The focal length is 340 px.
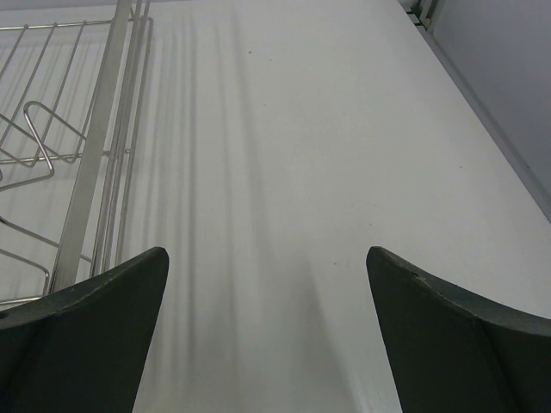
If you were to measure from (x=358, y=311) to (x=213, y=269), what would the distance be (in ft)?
0.333

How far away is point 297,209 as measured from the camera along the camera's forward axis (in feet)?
0.857

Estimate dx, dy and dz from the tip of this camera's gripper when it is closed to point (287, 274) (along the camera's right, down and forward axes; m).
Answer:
(0.012, 0.025, 0.083)

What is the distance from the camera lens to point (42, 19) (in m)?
0.398

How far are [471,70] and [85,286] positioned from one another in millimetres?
458

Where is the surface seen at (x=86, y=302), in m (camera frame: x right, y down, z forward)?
(-0.048, 0.024, 0.084)

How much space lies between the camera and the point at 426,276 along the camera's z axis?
0.350 ft

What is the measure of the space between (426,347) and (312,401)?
0.121 m

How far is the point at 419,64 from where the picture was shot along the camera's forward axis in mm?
368

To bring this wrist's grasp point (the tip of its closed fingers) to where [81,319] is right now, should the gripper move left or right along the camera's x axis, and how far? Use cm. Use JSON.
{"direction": "left", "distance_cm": 4.3}

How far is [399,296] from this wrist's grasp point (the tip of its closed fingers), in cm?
5.8

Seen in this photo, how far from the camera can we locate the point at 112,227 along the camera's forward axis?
9.72 inches

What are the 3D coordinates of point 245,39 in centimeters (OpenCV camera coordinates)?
(-3.4, -19.6, 38.6)

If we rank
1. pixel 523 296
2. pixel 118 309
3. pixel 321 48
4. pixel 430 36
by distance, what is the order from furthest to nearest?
pixel 430 36
pixel 321 48
pixel 523 296
pixel 118 309

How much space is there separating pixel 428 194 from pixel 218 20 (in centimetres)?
32.0

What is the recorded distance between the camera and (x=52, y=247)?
23.7 centimetres

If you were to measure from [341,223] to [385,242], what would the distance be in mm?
35

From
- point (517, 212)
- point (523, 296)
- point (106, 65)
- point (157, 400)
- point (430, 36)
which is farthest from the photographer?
point (430, 36)

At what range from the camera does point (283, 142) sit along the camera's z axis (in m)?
0.300

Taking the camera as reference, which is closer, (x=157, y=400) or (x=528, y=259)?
(x=157, y=400)

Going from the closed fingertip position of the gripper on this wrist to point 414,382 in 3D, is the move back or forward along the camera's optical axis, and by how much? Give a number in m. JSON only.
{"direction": "back", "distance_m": 0.046}

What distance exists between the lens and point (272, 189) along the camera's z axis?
27.1cm

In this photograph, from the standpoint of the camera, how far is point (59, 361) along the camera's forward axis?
0.073 m

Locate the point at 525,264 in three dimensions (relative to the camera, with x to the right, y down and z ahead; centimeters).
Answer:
(18.0, 4.0, 24.0)

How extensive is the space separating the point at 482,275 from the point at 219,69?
30.7 centimetres

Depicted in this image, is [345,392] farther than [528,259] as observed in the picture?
No

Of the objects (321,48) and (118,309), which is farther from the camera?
(321,48)
